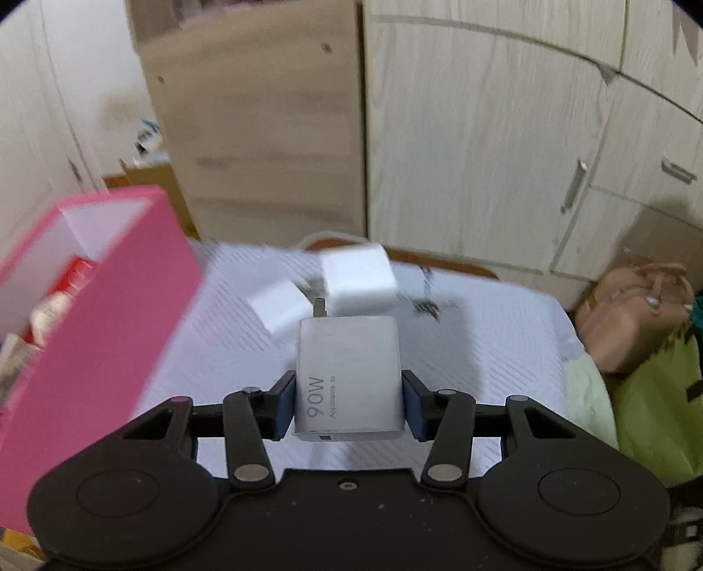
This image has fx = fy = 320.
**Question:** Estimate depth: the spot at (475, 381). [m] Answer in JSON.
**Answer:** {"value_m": 0.231}

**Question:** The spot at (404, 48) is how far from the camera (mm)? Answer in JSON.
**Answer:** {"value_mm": 357}

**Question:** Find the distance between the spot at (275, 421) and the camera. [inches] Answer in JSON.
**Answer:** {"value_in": 3.8}

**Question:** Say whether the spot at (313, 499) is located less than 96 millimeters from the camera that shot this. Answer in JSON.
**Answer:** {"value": true}

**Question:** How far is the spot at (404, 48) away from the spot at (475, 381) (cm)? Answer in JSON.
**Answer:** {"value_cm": 44.6}

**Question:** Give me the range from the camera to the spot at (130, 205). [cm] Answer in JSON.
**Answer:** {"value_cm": 24.9}

